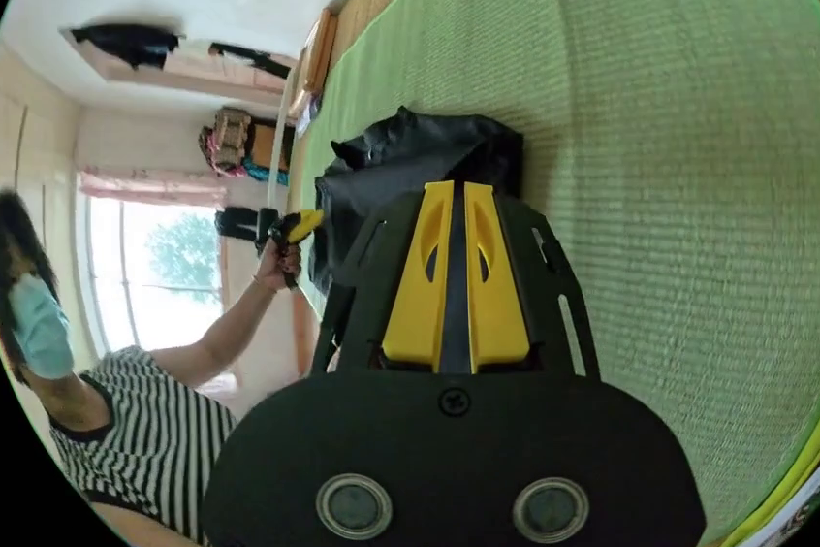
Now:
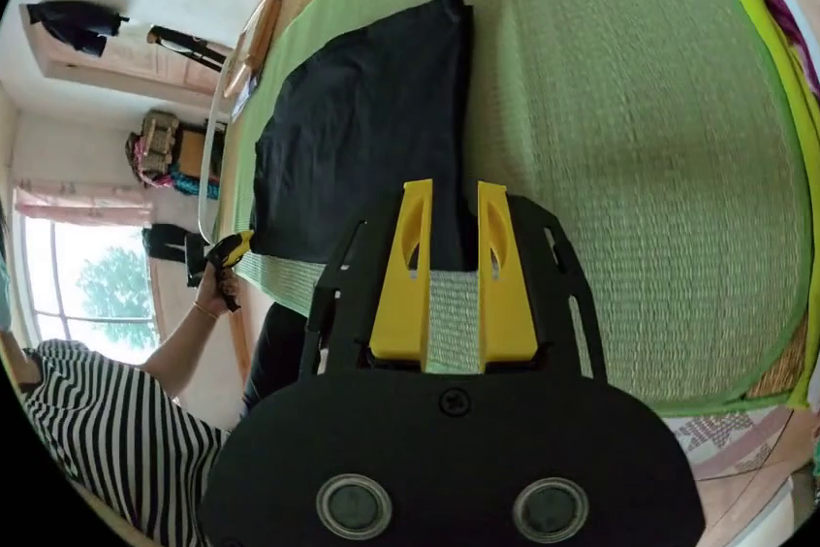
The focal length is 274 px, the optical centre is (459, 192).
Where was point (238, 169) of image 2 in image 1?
[303, 187]
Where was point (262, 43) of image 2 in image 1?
[320, 66]
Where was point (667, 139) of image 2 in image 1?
[673, 363]
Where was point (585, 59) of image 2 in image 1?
[622, 247]
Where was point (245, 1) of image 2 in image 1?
[302, 18]
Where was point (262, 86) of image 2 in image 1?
[321, 112]
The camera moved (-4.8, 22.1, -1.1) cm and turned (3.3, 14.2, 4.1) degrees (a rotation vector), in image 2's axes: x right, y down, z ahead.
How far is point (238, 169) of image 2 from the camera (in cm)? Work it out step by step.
Match in image 1: (303, 187)
Lens distortion: too large to triangulate
Estimated depth ≈ 104.8 cm
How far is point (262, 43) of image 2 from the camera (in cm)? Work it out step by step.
Match in image 1: (320, 66)
Lens distortion: too large to triangulate
Estimated depth ≈ 99.1 cm
